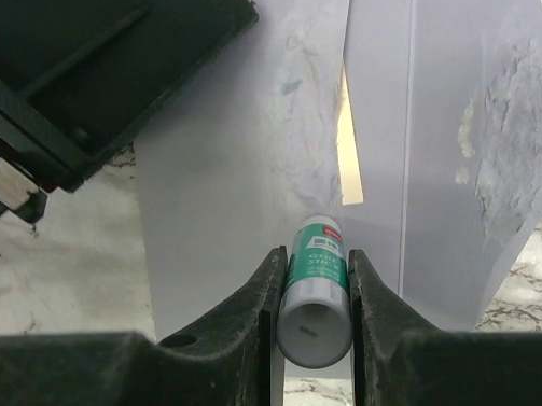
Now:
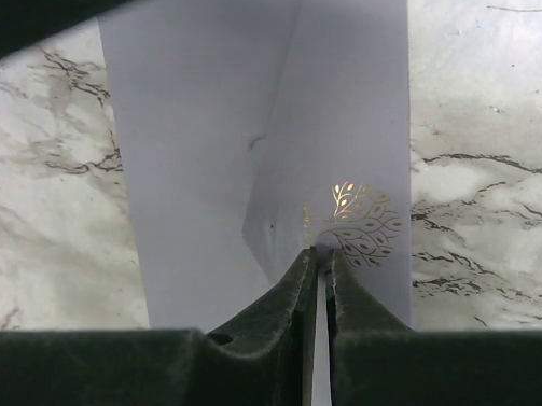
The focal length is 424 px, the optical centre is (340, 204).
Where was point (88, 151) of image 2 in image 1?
hidden
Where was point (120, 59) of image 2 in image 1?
hidden
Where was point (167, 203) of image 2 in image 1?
[186, 187]
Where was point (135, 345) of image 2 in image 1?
on the gripper
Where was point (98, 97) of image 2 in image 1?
hidden
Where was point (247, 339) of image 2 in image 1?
on the gripper
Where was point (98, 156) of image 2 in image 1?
hidden
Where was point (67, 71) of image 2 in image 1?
hidden
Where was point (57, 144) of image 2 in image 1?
hidden
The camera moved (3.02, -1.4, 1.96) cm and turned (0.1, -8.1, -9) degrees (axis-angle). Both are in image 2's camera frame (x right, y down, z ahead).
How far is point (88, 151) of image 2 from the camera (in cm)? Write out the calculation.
Match in image 1: hidden, so can't triangulate
Depth ≈ 16.8 cm
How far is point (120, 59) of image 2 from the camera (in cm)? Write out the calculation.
Match in image 1: hidden, so can't triangulate
Depth ≈ 15.5 cm
